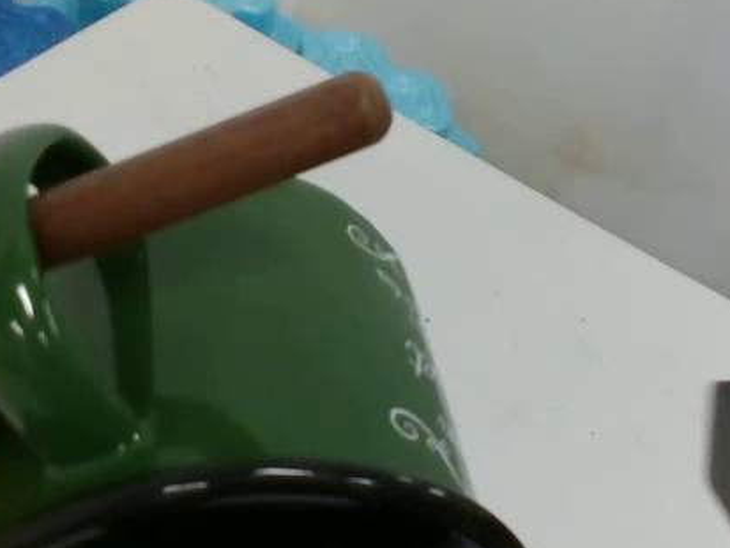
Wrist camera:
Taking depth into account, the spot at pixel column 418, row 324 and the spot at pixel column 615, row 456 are 32.7 centimetres apart.
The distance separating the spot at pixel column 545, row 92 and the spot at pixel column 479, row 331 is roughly 53.0 centimetres.
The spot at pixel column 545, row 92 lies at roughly 100.1 centimetres from the camera.
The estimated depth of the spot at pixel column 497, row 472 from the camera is 46.9 centimetres.
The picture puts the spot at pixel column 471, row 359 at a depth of 50.9 centimetres.
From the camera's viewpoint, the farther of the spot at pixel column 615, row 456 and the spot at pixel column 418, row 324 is the spot at pixel column 615, row 456.
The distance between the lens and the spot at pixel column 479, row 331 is 52.2 centimetres.
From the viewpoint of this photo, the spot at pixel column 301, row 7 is 106.5 centimetres away.
